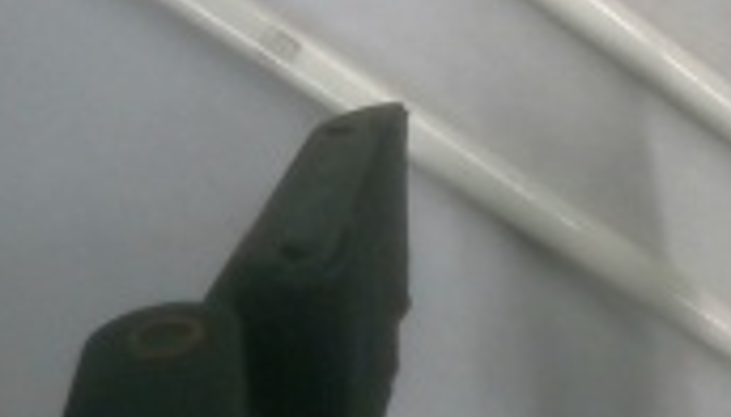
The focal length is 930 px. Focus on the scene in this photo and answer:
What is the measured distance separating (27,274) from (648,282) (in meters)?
0.087

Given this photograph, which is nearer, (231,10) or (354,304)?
(354,304)

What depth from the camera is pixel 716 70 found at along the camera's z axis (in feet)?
0.426

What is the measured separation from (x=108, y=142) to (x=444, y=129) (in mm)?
47

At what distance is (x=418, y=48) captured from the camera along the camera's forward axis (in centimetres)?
13.2

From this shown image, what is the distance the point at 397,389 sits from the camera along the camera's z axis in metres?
0.135

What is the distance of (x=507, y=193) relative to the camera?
133 millimetres

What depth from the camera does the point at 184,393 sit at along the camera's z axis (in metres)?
0.065

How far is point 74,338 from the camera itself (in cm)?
13.7

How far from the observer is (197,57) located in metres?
0.134

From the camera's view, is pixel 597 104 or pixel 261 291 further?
pixel 597 104

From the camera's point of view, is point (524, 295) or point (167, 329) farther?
point (524, 295)

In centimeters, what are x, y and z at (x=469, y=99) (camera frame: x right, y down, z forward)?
(1.5, -1.6, 13.2)

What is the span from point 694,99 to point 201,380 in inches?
3.58

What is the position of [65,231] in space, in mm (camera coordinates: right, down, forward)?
(-41, 3, 137)

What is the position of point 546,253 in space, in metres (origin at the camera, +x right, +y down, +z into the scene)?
(0.026, 0.006, 0.133)

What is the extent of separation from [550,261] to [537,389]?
0.72 inches

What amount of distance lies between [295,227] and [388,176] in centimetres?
1.8

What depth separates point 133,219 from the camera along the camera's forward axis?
0.446 feet

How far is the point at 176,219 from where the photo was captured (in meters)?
0.136
